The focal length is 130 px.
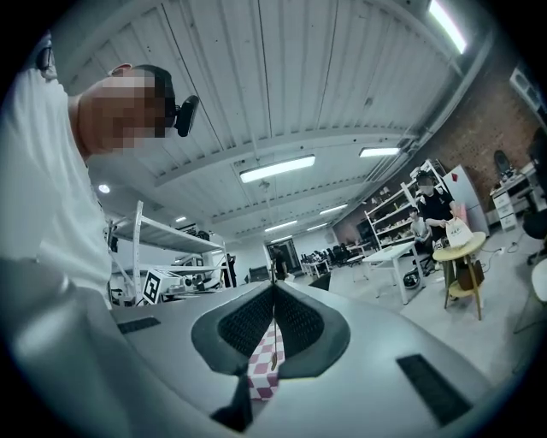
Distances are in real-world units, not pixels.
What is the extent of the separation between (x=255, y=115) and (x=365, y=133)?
1848mm

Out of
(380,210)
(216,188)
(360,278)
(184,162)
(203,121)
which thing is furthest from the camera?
(380,210)

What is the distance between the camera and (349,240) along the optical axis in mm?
4801

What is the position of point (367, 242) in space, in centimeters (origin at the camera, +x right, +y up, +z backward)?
(399.0, -108.1, -473.7)

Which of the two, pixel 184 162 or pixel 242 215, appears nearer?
pixel 184 162

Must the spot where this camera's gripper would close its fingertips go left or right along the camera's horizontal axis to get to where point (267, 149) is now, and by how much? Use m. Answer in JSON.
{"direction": "left", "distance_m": 0.090}

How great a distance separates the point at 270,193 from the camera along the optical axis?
3155 mm

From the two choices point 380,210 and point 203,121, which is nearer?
point 203,121

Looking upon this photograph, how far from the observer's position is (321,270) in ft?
15.97

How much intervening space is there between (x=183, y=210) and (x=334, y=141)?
10.172ft

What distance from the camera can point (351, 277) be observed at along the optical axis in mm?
3502

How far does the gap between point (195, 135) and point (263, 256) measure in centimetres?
416.4

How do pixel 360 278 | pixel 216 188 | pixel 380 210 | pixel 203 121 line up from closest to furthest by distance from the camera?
pixel 203 121 → pixel 216 188 → pixel 360 278 → pixel 380 210

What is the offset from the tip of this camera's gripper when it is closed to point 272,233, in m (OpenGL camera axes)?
(-0.065, -0.536, -4.629)

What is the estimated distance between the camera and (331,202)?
4.49 metres

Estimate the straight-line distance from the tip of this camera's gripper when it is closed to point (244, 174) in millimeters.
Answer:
1829

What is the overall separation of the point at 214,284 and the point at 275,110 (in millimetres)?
2634

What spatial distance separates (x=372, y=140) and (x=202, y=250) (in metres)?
4.19

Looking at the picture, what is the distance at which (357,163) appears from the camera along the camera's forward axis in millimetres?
2856

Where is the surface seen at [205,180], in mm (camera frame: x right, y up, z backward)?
(-1207, 657, -2048)

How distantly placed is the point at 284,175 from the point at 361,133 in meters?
1.67

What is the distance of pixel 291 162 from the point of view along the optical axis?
5.823 ft

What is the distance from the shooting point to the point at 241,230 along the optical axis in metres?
4.54

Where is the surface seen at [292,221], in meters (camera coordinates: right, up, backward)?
(0.656, -0.134, -4.466)

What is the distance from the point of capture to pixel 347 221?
16.574ft

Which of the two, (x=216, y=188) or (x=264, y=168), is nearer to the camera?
(x=264, y=168)

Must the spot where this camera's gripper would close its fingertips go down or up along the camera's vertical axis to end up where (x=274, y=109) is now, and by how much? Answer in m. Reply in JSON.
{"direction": "up", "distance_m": 1.389}
